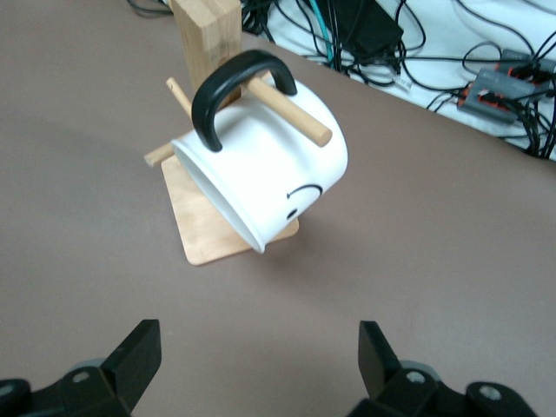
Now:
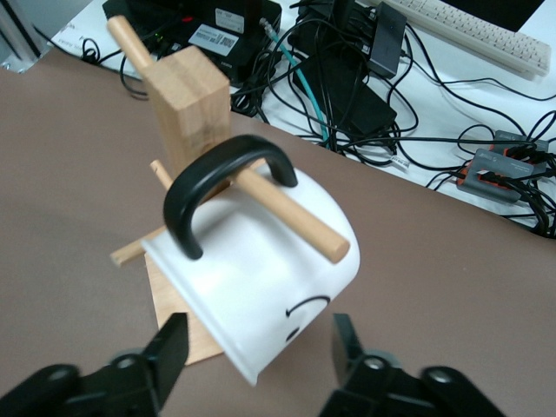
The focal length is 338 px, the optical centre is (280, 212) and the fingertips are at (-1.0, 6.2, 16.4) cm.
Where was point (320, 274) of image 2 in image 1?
[313, 166]
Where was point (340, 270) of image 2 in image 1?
[330, 164]
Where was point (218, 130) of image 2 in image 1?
[231, 46]
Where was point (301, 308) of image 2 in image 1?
[299, 192]
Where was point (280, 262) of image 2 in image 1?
[282, 155]
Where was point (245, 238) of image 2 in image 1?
[255, 136]
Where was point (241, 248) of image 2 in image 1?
[252, 144]
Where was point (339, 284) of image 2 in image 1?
[330, 177]
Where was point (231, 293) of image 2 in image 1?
[245, 177]
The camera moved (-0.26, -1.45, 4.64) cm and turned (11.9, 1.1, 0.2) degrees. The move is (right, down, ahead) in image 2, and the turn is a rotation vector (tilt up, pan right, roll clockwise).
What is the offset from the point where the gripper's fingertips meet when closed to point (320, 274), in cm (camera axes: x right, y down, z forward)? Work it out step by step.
In image 1: (313, 166)
Lens distortion: small
Without the rotation = (313, 166) rotated by (-11.9, -1.1, -0.2) degrees = (306, 236)
Disparity in y = 236 − 274 = -38 px
Pixels from centre = 236 − 212 = 24 px
Depth = (focal length × move down − pixels from centre × move ahead) / disparity = (338 × (-1.45) − 24 × 4.64) / (-38) = (-490.1 − 111.36) / (-38) = -601.46 / (-38) = 15.8 cm
Right of the camera = (x − centre x) × depth / focal length = (320 − 280) × 15.8 / 338 = 1.9 cm
Down from the camera = (y − centre y) × depth / focal length = (274 − 212) × 15.8 / 338 = 2.9 cm
From the fingertips = (right, down, depth) − fingertips = (1.9, 2.9, 15.8) − (-1.0, 6.2, 16.4) = (2.9, -3.3, -0.6) cm
Between the fingers? no
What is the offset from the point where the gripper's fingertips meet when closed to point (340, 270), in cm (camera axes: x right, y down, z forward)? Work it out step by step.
In image 1: (330, 164)
Lens distortion: small
Without the rotation = (330, 164) rotated by (-11.9, -1.1, -0.2) degrees = (323, 234)
Disparity in y = 234 − 270 = -36 px
Pixels from centre = 234 − 212 = 22 px
Depth = (focal length × move down − pixels from centre × move ahead) / disparity = (338 × (-1.45) − 22 × 4.64) / (-36) = (-490.1 − 102.08) / (-36) = -592.18 / (-36) = 16.4 cm
Right of the camera = (x − centre x) × depth / focal length = (340 − 280) × 16.4 / 338 = 2.9 cm
Down from the camera = (y − centre y) × depth / focal length = (270 − 212) × 16.4 / 338 = 2.8 cm
From the fingertips = (right, down, depth) − fingertips = (2.9, 2.8, 16.4) − (-1.0, 6.2, 16.4) = (3.9, -3.4, 0.0) cm
Between the fingers? no
